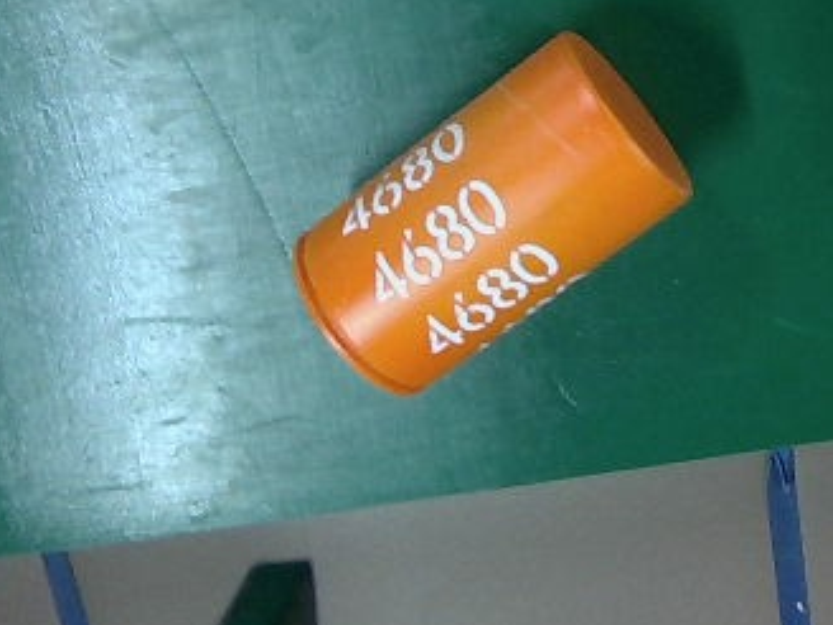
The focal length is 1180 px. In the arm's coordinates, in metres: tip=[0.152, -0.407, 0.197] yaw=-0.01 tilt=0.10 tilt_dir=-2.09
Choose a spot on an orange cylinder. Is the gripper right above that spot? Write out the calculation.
Orange cylinder: pixel (552, 168)
Going straight down, the gripper lands at: (656, 284)
Error right in the image ≈ -0.021 m
Error up in the image ≈ 0.038 m
Image right, in the arm's axes = (cos(yaw), sin(yaw)) = (cos(-0.01), sin(-0.01)) = (1.000, -0.010)
Image up, in the arm's axes = (-sin(yaw), cos(yaw)) = (0.010, 1.000)
Move = error right × image right + error up × image up = -0.021 × (1.000, -0.010) + 0.038 × (0.010, 1.000) = (-0.021, 0.038) m
New position = tip + move = (0.152, -0.407) + (-0.021, 0.038) = (0.131, -0.369) m
Length of the move = √((-0.021)² + 0.038²) = 0.043 m
Lined up (within 0.02 m)? 0.043 ≥ 0.02, so no
